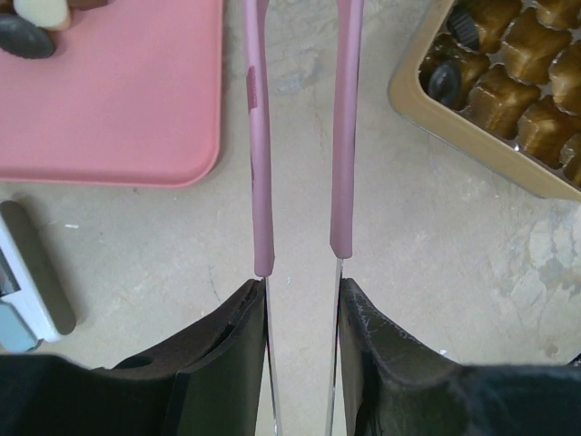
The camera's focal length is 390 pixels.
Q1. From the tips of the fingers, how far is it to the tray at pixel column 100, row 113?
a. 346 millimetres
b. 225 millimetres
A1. b.

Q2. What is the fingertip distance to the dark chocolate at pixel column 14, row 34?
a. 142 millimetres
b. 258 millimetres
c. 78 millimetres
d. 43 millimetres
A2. b.

